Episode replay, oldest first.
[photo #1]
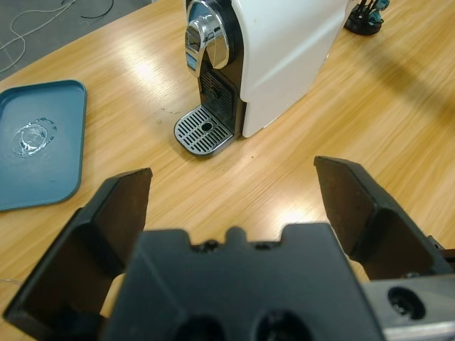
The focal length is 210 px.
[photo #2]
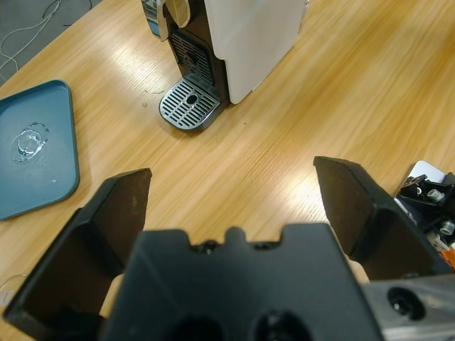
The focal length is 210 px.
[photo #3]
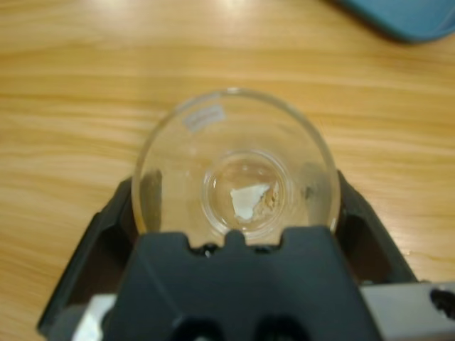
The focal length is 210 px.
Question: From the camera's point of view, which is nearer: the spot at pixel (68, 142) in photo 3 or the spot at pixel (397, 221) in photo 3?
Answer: It's the spot at pixel (397, 221) in photo 3.

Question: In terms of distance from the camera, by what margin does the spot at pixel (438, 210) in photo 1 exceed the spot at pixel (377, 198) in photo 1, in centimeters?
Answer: My estimate is 27.5 centimeters.

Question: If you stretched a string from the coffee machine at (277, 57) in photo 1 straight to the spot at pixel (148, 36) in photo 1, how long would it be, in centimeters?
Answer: ~35.5 centimeters

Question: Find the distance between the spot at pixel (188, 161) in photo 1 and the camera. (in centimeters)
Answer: About 35.7 centimeters.

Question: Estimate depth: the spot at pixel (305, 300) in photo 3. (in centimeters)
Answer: The depth is 4.3 centimeters.

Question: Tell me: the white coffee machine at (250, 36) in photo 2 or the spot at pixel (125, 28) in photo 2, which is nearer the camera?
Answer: The white coffee machine at (250, 36) in photo 2.

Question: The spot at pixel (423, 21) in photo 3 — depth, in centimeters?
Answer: 13.7 centimeters from the camera.

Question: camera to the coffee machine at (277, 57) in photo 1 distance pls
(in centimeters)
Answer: 24.4 centimeters or so.

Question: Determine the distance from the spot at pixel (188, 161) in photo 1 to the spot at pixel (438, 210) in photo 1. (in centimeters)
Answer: I get 43.1 centimeters.

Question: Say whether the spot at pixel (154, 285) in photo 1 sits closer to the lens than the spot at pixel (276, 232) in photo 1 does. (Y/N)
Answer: Y

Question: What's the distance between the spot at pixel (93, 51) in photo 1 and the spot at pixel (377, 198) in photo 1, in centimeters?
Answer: Roughly 56.2 centimeters.

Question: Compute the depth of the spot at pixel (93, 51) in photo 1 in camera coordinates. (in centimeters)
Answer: About 42.8 centimeters.

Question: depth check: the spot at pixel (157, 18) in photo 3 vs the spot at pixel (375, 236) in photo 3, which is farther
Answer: The spot at pixel (157, 18) in photo 3 is deeper.

